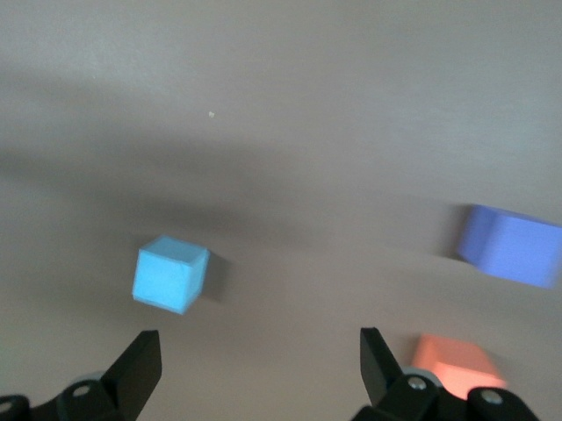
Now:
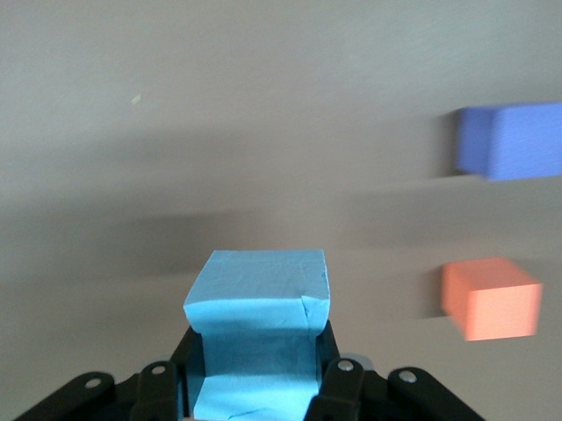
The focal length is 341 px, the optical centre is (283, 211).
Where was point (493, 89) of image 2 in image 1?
[506, 197]
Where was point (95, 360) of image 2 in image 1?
[95, 316]
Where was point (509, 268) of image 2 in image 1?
[480, 356]
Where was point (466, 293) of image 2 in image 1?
[438, 364]
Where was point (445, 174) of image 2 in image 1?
[446, 255]
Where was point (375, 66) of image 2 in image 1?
[411, 148]
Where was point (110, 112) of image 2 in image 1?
[187, 118]
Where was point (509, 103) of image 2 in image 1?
[516, 212]
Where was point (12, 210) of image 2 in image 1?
[82, 168]
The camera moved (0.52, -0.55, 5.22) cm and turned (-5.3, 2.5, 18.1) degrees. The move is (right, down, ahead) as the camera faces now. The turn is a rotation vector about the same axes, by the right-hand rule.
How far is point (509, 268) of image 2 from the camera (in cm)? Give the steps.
Match in image 1: (480, 356)
Lens distortion: small
Corrected for the turn = (480, 356) rotated by (5.3, -2.5, -18.1) degrees = (485, 256)
Shift in x = 485 − 509 = -24 px
Pixels from centre = 485 − 283 = 202 px
Depth = (focal length × move right − pixels from centre × move ahead) ÷ shift = (341 × 0.52 − 202 × 5.22) ÷ (-24) = (177.32 − 1054.44) ÷ (-24) = -877.12 ÷ (-24) = 36.5 cm
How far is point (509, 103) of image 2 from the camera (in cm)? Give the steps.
Match in image 1: (516, 212)
Lens distortion: small
Corrected for the turn = (516, 212) rotated by (5.3, -2.5, -18.1) degrees = (482, 112)
Shift in x = 482 − 509 = -27 px
Pixels from centre = 482 − 283 = 199 px
Depth = (focal length × move right − pixels from centre × move ahead) ÷ shift = (341 × 0.52 − 199 × 5.22) ÷ (-27) = (177.32 − 1038.78) ÷ (-27) = -861.46 ÷ (-27) = 31.9 cm
